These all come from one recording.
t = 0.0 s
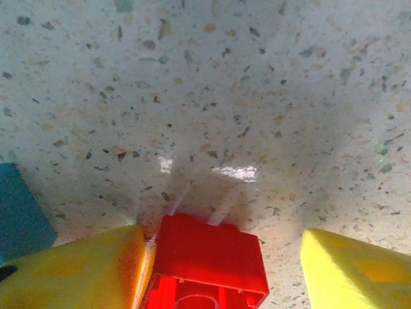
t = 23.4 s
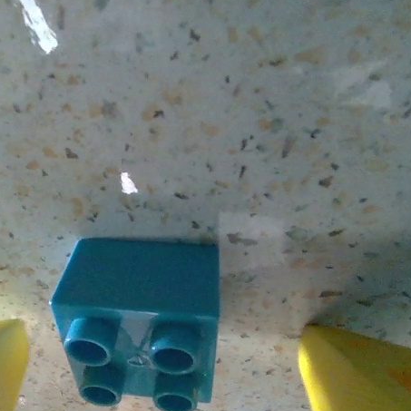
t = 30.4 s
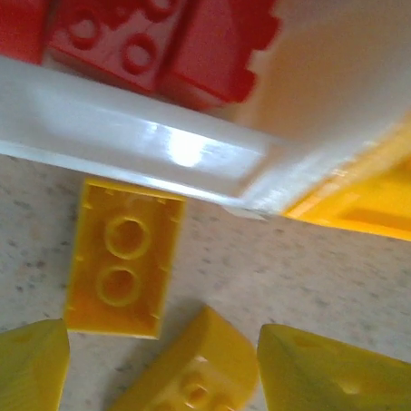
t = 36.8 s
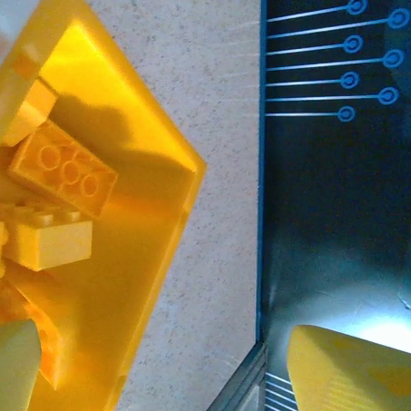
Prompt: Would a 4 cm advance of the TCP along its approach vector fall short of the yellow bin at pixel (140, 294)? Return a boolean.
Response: True

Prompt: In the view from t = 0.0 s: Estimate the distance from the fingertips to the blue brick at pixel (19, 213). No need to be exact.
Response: 6 cm.

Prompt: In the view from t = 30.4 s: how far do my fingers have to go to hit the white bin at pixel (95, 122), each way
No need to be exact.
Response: 2 cm left, 5 cm up and 1 cm forward.

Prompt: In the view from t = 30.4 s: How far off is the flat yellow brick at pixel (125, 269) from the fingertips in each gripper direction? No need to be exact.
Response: 1 cm left, 1 cm up and 2 cm forward.

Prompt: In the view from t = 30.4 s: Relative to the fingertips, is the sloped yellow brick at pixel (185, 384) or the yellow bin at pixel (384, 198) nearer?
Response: The sloped yellow brick.

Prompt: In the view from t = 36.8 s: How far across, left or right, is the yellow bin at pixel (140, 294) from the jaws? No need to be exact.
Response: 1 cm left.

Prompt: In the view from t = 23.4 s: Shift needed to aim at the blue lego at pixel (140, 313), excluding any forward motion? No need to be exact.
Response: 0 cm left and 3 cm up.

